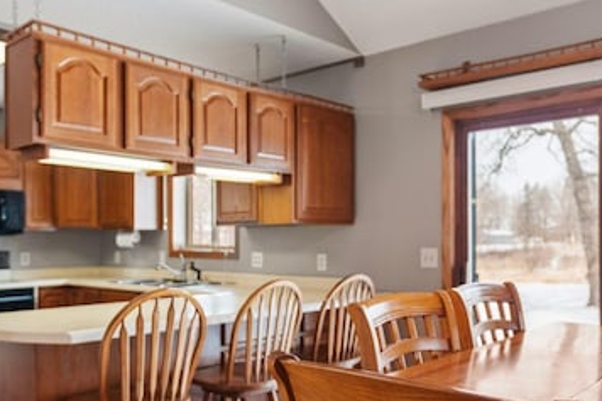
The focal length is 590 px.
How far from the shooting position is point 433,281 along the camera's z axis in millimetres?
3559

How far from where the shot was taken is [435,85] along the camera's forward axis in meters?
3.42

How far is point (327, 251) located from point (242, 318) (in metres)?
1.63

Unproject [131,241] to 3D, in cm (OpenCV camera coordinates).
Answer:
(-159, 38, 577)

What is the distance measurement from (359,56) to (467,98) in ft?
3.20

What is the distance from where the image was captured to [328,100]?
13.5 ft

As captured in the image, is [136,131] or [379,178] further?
[379,178]

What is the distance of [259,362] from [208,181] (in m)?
2.69

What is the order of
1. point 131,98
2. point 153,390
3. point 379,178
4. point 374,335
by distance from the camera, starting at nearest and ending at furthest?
1. point 374,335
2. point 153,390
3. point 131,98
4. point 379,178

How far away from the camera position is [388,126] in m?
3.85

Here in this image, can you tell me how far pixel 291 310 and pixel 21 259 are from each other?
4.08 m

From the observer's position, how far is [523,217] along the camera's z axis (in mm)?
3264

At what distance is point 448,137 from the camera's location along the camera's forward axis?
11.4 ft

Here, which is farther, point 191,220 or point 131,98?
point 191,220

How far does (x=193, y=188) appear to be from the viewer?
5341 millimetres

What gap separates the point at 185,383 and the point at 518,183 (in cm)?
207

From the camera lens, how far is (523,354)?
1.76 m

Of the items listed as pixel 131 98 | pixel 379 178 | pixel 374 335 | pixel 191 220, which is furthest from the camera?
pixel 191 220

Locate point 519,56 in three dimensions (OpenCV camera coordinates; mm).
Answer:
(1194, -783, 3125)

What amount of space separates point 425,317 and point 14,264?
5009mm

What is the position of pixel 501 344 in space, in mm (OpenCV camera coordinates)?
(655, 467, 1919)

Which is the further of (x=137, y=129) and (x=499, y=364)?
(x=137, y=129)

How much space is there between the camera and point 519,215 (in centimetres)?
328
